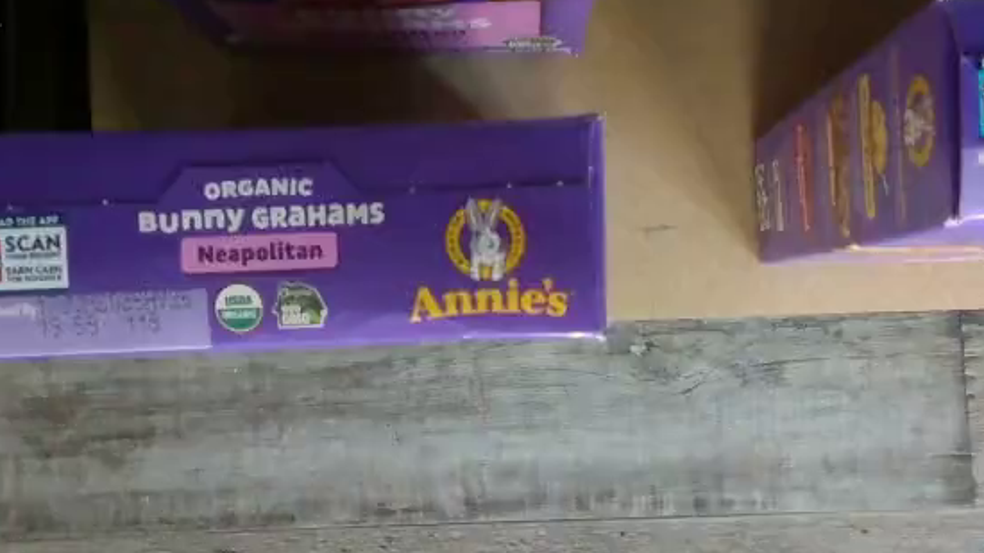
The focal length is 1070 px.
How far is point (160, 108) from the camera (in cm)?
42.3
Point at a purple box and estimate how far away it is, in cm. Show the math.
Position in the image: (364, 235)
Edges: (265, 133), (271, 347)
Apparent size = sqrt((271 - 265)^2 + (347 - 133)^2) = 214 px
Actual size: about 4.3 cm
Distance = focal length * actual size / apparent size = 1070 * 4.3 / 214 = 21.5 cm
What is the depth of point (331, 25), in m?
0.363
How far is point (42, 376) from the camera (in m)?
0.502
